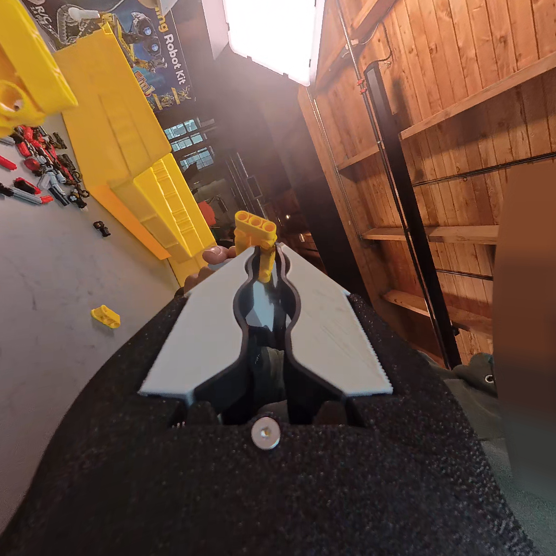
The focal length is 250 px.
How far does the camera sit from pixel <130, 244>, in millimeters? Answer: 329 millimeters
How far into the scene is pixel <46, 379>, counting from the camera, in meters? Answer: 0.117 meters
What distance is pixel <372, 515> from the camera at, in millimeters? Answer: 43 millimeters
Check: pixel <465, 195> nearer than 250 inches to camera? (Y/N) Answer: Y
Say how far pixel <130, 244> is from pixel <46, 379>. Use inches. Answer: 9.7 inches
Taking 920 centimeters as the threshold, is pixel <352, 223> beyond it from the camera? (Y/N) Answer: N
